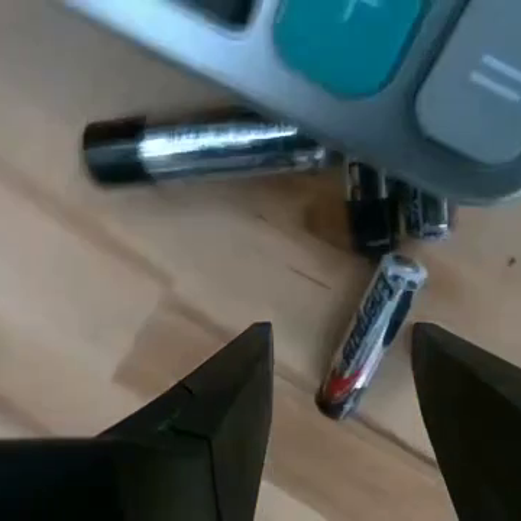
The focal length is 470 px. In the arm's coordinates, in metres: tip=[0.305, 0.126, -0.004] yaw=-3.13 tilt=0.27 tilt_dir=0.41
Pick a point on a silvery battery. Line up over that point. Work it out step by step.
Silvery battery: pixel (368, 336)
Where the gripper would land: (350, 342)
Error right in the picture ≈ 0.005 m
Error up in the picture ≈ 0.006 m
Picture right, in the arm's axes = (cos(yaw), sin(yaw)) = (cos(-3.13), sin(-3.13)) = (-1.000, -0.012)
Picture up, in the arm's axes = (-sin(yaw), cos(yaw)) = (0.012, -1.000)
Move = error right × picture right + error up × picture up = 0.005 × (-1.000, -0.012) + 0.006 × (0.012, -1.000) = (-0.005, -0.006) m
New position = tip + move = (0.305, 0.126) + (-0.005, -0.006) = (0.300, 0.120) m
Length of the move = √((-0.005)² + (-0.006)²) = 0.008 m
Lined up before moving (within 0.02 m)? 0.008 < 0.02, so yes
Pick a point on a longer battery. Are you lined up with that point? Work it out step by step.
Longer battery: pixel (201, 149)
Where the gripper would land: (350, 342)
Error right in the picture ≈ -0.027 m
Error up in the picture ≈ 0.045 m
Picture right, in the arm's axes = (cos(yaw), sin(yaw)) = (cos(-3.13), sin(-3.13)) = (-1.000, -0.012)
Picture up, in the arm's axes = (-sin(yaw), cos(yaw)) = (0.012, -1.000)
Move = error right × picture right + error up × picture up = -0.027 × (-1.000, -0.012) + 0.045 × (0.012, -1.000) = (0.028, -0.045) m
New position = tip + move = (0.305, 0.126) + (0.028, -0.045) = (0.333, 0.081) m
Length of the move = √(0.028² + (-0.045)²) = 0.053 m
Lined up (within 0.02 m)? 0.053 ≥ 0.02, so no
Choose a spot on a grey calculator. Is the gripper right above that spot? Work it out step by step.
Grey calculator: pixel (414, 87)
Where the gripper would land: (350, 342)
Error right in the picture ≈ 0.010 m
Error up in the picture ≈ 0.059 m
Picture right, in the arm's axes = (cos(yaw), sin(yaw)) = (cos(-3.13), sin(-3.13)) = (-1.000, -0.012)
Picture up, in the arm's axes = (-sin(yaw), cos(yaw)) = (0.012, -1.000)
Move = error right × picture right + error up × picture up = 0.010 × (-1.000, -0.012) + 0.059 × (0.012, -1.000) = (-0.009, -0.059) m
New position = tip + move = (0.305, 0.126) + (-0.009, -0.059) = (0.296, 0.067) m
Length of the move = √((-0.009)² + (-0.059)²) = 0.060 m
Lined up (within 0.02 m)? 0.060 ≥ 0.02, so no
